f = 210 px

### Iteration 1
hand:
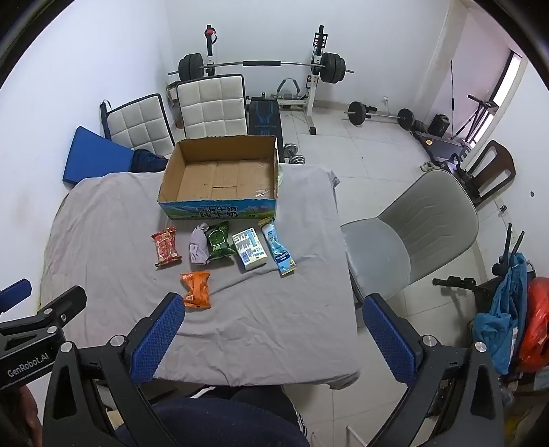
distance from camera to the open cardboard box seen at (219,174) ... 68 cm

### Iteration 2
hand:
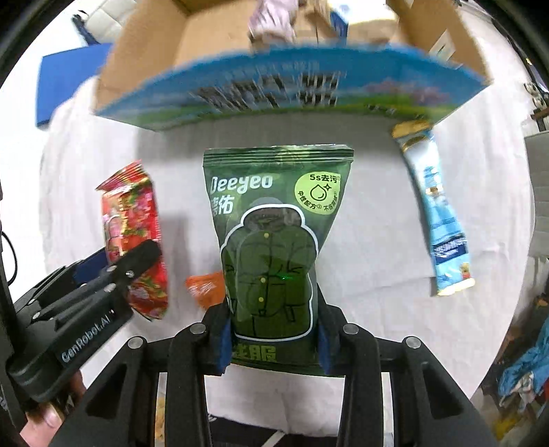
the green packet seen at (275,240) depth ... 8 cm
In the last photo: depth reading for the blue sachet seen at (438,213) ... 16 cm

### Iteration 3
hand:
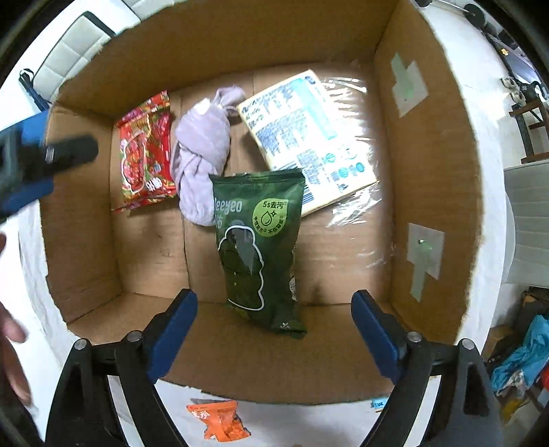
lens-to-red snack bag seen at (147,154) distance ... 15 cm
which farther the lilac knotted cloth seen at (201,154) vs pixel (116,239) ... pixel (116,239)
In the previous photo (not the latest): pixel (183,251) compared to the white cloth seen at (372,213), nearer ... the white cloth seen at (372,213)
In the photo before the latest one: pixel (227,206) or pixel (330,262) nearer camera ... pixel (227,206)
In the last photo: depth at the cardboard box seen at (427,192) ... 12 cm
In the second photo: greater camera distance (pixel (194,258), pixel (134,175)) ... pixel (194,258)
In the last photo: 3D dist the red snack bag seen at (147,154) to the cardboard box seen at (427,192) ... 22 cm
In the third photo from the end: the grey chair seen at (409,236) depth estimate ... 87 cm
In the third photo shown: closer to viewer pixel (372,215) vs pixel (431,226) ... pixel (431,226)
